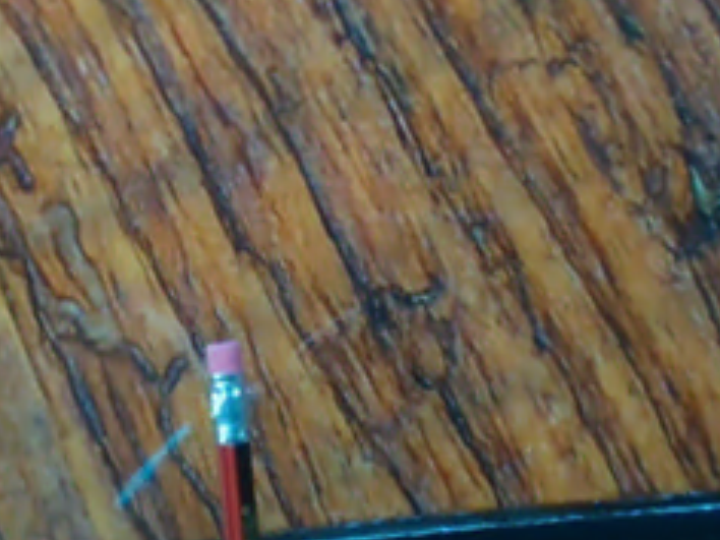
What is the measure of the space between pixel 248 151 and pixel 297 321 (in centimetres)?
4.2

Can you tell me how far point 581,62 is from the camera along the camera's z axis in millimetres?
322

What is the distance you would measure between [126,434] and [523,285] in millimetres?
100

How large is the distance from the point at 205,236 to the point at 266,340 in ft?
0.093

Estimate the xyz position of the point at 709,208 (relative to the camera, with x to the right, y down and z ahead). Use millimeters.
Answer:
(80, -14, 322)

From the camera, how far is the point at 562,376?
32.3cm

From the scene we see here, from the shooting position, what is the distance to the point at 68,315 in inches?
12.75

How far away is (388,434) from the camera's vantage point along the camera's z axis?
324mm

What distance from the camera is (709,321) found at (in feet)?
1.056

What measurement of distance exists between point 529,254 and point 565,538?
0.065 m

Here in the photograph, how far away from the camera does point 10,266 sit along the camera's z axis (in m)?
0.324

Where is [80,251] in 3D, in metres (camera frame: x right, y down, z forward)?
(-0.066, -0.004, 0.323)

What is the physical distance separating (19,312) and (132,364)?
30mm

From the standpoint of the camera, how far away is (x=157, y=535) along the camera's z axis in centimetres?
32.5

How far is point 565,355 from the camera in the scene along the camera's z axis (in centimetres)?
32.3

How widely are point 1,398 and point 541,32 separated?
0.154m

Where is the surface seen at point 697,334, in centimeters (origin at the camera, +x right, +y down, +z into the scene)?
(7.8, 1.5, 32.2)

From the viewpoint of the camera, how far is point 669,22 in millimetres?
321
